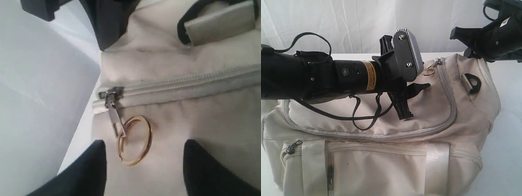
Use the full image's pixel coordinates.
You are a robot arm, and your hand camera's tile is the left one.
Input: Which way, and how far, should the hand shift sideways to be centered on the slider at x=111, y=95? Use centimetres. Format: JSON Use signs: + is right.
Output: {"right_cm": -2.2}
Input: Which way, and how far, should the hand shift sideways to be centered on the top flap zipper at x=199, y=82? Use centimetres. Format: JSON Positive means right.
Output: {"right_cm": 3.1}
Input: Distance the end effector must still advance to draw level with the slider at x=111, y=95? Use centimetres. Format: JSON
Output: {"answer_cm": 3.5}
